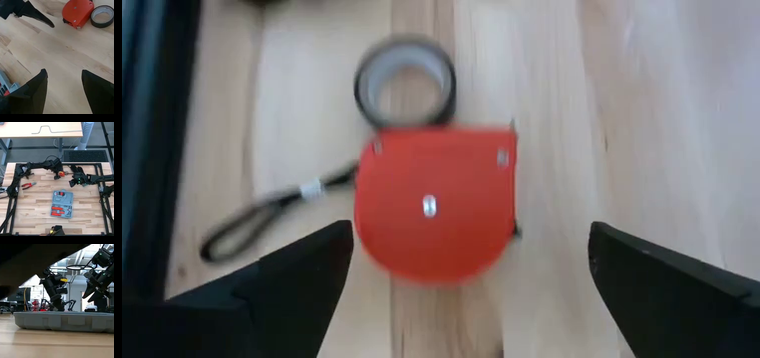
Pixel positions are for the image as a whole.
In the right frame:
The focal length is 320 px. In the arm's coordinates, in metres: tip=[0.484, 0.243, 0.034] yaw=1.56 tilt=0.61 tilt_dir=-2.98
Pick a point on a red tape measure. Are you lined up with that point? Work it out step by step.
Red tape measure: pixel (433, 203)
Going straight down, the gripper lands at: (473, 239)
Gap right in the image: about -0.014 m
Gap up in the image: about 0.013 m
Image right, in the arm's axes = (cos(yaw), sin(yaw)) = (cos(1.56), sin(1.56)) = (0.011, 1.000)
Image up, in the arm's axes = (-sin(yaw), cos(yaw)) = (-1.000, 0.011)
Move = gap right * image right + gap up * image up = -0.014 * (0.011, 1.000) + 0.013 * (-1.000, 0.011) = (-0.013, -0.014) m
Target = tip + move = (0.484, 0.243) + (-0.013, -0.014) = (0.471, 0.229) m
Length of the move = sqrt((-0.013)^2 + (-0.014)^2) = 0.019 m
Lined up (within 0.02 m)? 0.019 < 0.02, so yes
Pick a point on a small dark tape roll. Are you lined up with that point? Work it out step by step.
Small dark tape roll: pixel (406, 90)
Going straight down, the gripper lands at: (473, 239)
Gap right in the image: about -0.029 m
Gap up in the image: about 0.069 m
Image right, in the arm's axes = (cos(yaw), sin(yaw)) = (cos(1.56), sin(1.56)) = (0.011, 1.000)
Image up, in the arm's axes = (-sin(yaw), cos(yaw)) = (-1.000, 0.011)
Move = gap right * image right + gap up * image up = -0.029 * (0.011, 1.000) + 0.069 * (-1.000, 0.011) = (-0.069, -0.028) m
Target = tip + move = (0.484, 0.243) + (-0.069, -0.028) = (0.415, 0.215) m
Length of the move = sqrt((-0.069)^2 + (-0.028)^2) = 0.074 m
Lined up (within 0.02 m)? 0.074 >= 0.02, so no
